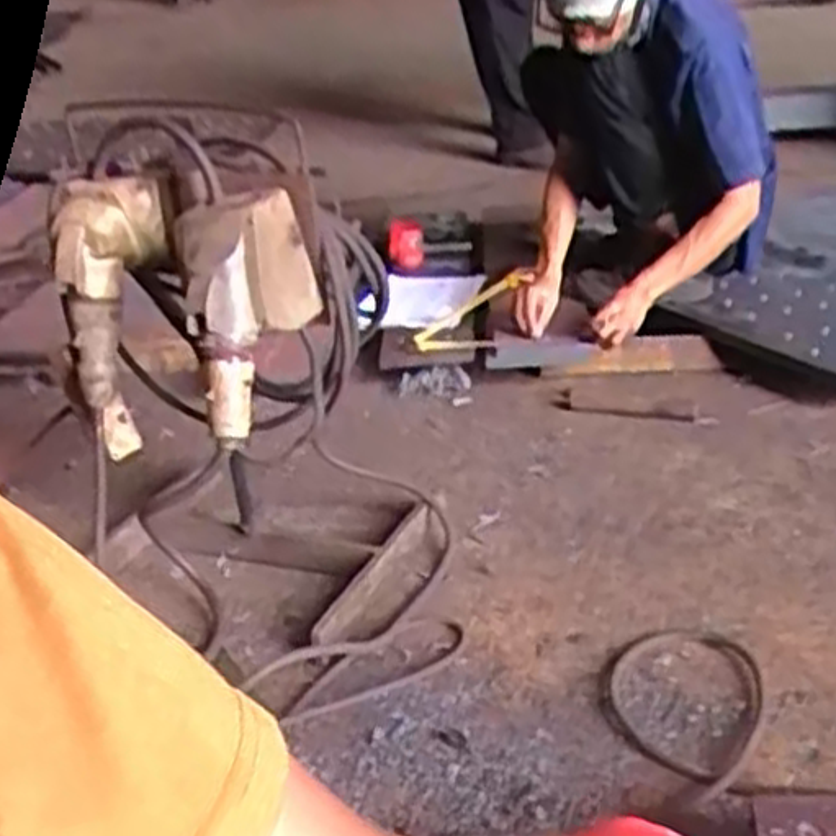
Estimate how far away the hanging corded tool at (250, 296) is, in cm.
128.7
